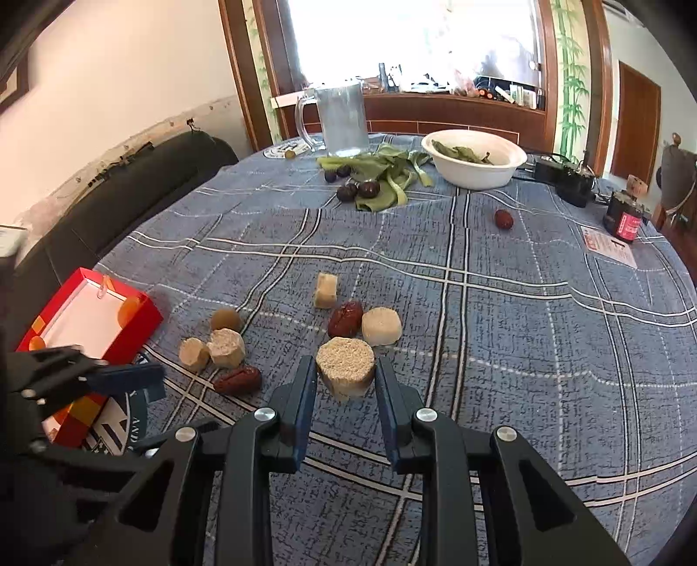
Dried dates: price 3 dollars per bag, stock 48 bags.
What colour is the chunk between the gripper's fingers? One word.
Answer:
Beige
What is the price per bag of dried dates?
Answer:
The dried dates cost 3 dollars per bag.
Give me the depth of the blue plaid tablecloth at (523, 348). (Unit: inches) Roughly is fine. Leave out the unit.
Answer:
6
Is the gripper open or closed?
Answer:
The gripper is partly open, with a chunk between its fingertips.
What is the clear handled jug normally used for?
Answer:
Holding and pouring drinks
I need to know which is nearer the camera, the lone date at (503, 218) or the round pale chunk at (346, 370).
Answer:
round pale chunk
